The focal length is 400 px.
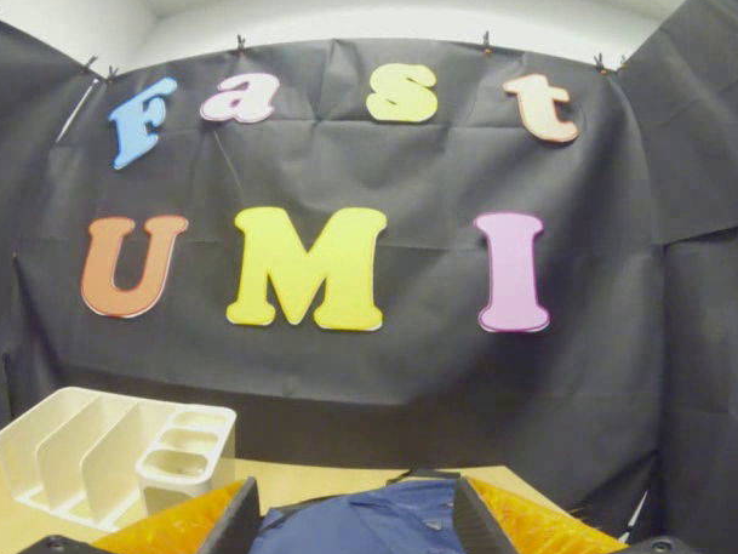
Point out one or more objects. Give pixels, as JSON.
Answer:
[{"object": "bookshelf", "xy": [118, 458]}]

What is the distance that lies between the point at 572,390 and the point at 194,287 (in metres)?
0.916

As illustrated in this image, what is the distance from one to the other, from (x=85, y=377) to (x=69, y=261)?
37.6 cm

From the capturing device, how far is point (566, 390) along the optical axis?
2.612 feet

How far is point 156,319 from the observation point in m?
0.840

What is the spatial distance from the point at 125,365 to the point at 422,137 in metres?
0.981

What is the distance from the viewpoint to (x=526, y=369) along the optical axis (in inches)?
31.67

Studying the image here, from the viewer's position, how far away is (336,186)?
0.939m

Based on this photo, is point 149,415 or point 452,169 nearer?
point 149,415

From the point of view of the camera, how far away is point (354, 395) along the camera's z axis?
0.790 meters

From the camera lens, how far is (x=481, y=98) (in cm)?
102.7

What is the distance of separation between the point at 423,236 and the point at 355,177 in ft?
0.778

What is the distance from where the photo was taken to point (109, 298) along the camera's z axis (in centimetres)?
85.5

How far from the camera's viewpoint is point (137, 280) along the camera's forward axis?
87.3 cm

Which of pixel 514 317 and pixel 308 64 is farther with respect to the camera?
pixel 308 64

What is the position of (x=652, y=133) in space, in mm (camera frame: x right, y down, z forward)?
(770, -491, 825)

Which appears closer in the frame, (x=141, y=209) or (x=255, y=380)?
(x=255, y=380)

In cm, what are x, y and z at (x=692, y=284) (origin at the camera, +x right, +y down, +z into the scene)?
(70.9, -2.4, 66.2)
